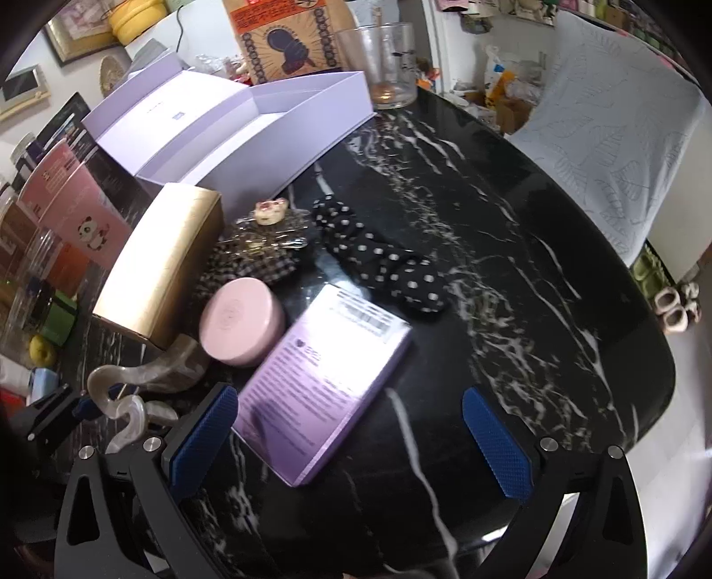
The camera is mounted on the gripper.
Find the distance between pixel (532, 445) and the camera. Tell me briefly.
Pixel (532, 445) appears at a camera distance of 0.062 metres.

In the actual world, pixel (353, 185) is how far from pixel (199, 479)? Tell me briefly.
From pixel (353, 185) to pixel (199, 479) it is 0.208 metres.

Which of these is closer to the viewer: pixel (266, 167) or pixel (199, 479)? Tell me briefly.
Of pixel (266, 167) and pixel (199, 479), the camera is closer to pixel (199, 479).

Going by depth from the camera, is pixel (353, 185) the nearer one relative to pixel (312, 268)?
No

